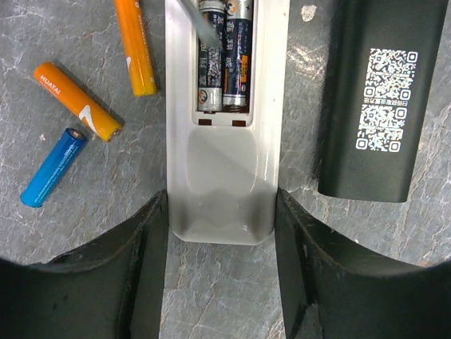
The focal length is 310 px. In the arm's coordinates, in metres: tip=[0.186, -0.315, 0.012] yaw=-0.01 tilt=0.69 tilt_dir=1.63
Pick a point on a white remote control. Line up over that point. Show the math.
White remote control: at (222, 159)
Spot straight below the gripper: (223, 200)
Gap right in the picture: about 0.001 m
Gap up in the picture: about 0.022 m
Picture right, in the arm's axes = (cos(yaw), sin(yaw)) = (cos(-0.01), sin(-0.01)) = (1.000, -0.010)
Picture up, in the arm's axes = (-sin(yaw), cos(yaw)) = (0.010, 1.000)
Move = gap right * picture right + gap up * picture up = 0.001 * (1.000, -0.010) + 0.022 * (0.010, 1.000) = (0.001, 0.022) m
Goal = tip + move = (0.186, -0.315) + (0.001, 0.022) = (0.187, -0.293) m
Distance to move = sqrt(0.001^2 + 0.022^2) = 0.022 m
Lined up before the move (within 0.02 m)? 0.022 >= 0.02, so no
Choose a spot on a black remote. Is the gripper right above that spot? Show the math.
Black remote: at (387, 86)
Spot straight below the gripper: (223, 200)
Gap right in the picture: about 0.066 m
Gap up in the picture: about 0.052 m
Picture right, in the arm's axes = (cos(yaw), sin(yaw)) = (cos(-0.01), sin(-0.01)) = (1.000, -0.010)
Picture up, in the arm's axes = (-sin(yaw), cos(yaw)) = (0.010, 1.000)
Move = gap right * picture right + gap up * picture up = 0.066 * (1.000, -0.010) + 0.052 * (0.010, 1.000) = (0.067, 0.051) m
Goal = tip + move = (0.186, -0.315) + (0.067, 0.051) = (0.253, -0.264) m
Distance to move = sqrt(0.067^2 + 0.051^2) = 0.084 m
Lined up (within 0.02 m)? 0.084 >= 0.02, so no
